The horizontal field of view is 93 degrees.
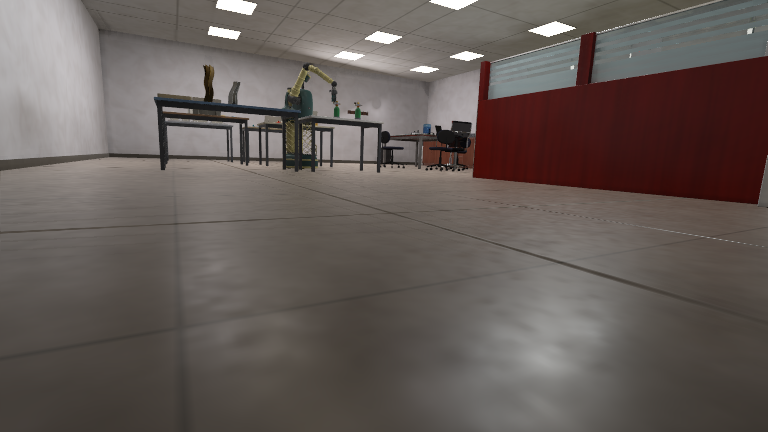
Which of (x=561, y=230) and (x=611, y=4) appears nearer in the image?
(x=561, y=230)

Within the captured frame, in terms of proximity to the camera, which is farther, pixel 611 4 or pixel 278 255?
pixel 611 4

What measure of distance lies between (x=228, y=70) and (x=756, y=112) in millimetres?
10034

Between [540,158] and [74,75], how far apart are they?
705.2 centimetres

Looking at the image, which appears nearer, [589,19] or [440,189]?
[440,189]

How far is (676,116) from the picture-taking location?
9.737ft

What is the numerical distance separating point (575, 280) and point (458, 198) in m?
1.53

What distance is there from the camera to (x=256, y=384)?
0.38 meters

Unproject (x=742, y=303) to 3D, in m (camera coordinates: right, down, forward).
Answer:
(0.641, 0.156, 0.658)

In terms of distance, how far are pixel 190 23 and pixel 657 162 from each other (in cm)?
847.5

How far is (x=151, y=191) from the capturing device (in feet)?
6.69

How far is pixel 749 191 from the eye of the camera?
261.2cm

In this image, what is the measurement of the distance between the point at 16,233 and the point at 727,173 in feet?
12.88

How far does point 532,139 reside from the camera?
416.5 cm

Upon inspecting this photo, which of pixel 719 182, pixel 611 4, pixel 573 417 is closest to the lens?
pixel 573 417

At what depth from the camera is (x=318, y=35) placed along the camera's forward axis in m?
8.04

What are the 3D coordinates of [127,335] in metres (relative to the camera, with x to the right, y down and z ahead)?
(-0.326, 0.152, 0.468)

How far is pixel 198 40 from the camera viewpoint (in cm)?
873.2

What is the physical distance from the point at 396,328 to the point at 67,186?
2.48 metres

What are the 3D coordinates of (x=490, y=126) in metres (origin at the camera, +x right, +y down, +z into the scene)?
(1.360, -1.143, 4.704)

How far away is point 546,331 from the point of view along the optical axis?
52.1 cm

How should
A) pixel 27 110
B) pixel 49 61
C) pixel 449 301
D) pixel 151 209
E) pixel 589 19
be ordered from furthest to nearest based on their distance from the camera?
pixel 589 19
pixel 49 61
pixel 27 110
pixel 151 209
pixel 449 301

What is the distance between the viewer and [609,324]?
1.809ft
